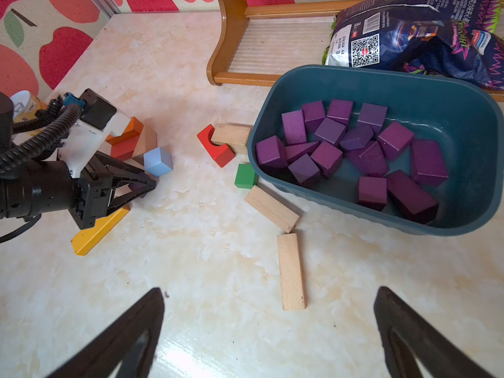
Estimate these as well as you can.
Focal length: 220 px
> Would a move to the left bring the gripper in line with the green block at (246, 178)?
Yes.
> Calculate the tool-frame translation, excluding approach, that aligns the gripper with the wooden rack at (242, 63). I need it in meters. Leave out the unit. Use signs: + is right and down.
-0.051, -0.080
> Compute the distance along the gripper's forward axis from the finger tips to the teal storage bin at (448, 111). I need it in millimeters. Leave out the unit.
201
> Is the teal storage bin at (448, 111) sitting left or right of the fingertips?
right
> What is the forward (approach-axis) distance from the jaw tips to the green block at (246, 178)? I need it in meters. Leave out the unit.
0.212
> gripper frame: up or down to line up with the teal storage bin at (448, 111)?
up
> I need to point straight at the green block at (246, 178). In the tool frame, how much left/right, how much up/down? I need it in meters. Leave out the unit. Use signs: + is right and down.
-0.030, 0.053
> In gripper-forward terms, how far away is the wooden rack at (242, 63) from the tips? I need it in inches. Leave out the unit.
16.1
